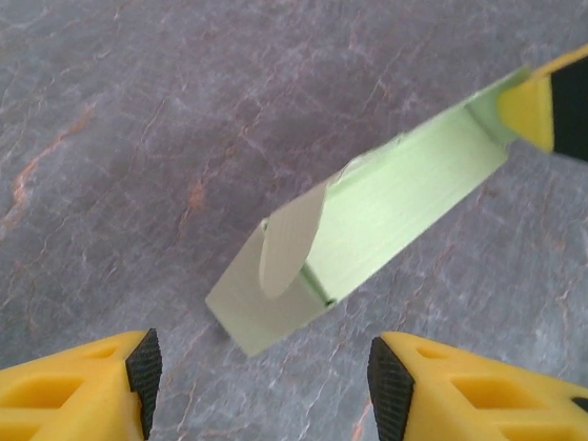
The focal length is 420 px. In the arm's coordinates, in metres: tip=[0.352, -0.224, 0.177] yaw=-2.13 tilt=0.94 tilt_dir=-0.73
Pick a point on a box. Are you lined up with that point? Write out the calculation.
Box: at (402, 197)
Spot straight below the gripper: (206, 384)
Offset right in the picture ≈ 0.071 m
Offset up in the picture ≈ 0.069 m
Picture right, in the arm's axes = (cos(yaw), sin(yaw)) = (cos(-2.13), sin(-2.13)) = (-0.531, -0.848)
Picture up, in the arm's axes = (-sin(yaw), cos(yaw)) = (0.848, -0.531)
Move = offset right · picture right + offset up · picture up = 0.071 · (-0.531, -0.848) + 0.069 · (0.848, -0.531) = (0.021, -0.097) m
Goal = tip + move = (0.352, -0.224) + (0.021, -0.097) = (0.373, -0.321) m
Distance to move = √(0.021² + (-0.097)²) = 0.099 m
Lined up (within 0.02 m)? 0.099 ≥ 0.02, so no
